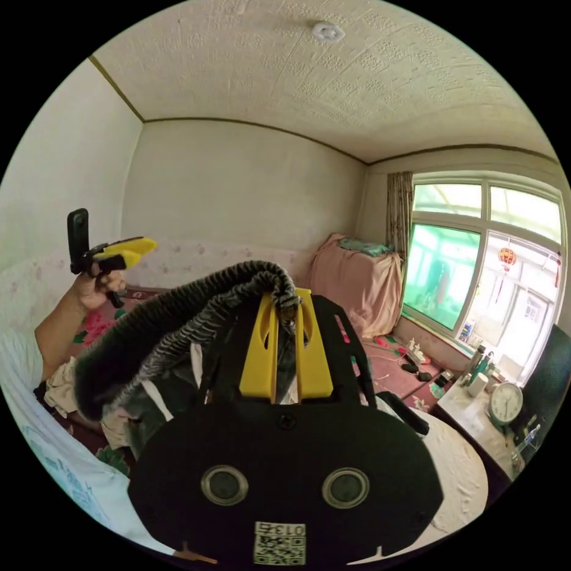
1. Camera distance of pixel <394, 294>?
56.7 in
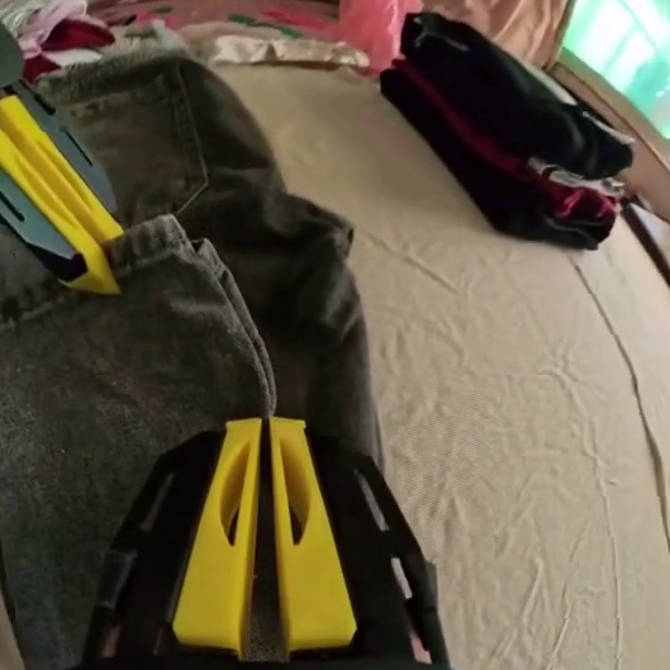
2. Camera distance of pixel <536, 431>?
11.3 in
